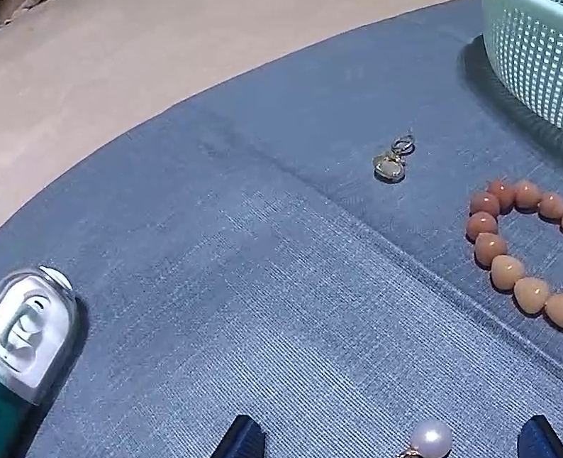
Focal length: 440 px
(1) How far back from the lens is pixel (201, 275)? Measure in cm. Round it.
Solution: Around 16 cm.
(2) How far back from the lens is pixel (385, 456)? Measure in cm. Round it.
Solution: Around 10 cm.
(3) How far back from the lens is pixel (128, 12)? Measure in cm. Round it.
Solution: Around 47 cm.
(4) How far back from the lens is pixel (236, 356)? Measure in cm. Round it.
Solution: Around 13 cm.
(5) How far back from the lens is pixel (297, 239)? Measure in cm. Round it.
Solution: Around 16 cm.
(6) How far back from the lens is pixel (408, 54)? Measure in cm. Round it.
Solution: Around 26 cm.
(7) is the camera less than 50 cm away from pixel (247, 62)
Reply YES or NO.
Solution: YES
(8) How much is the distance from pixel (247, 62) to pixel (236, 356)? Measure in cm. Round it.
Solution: About 21 cm.
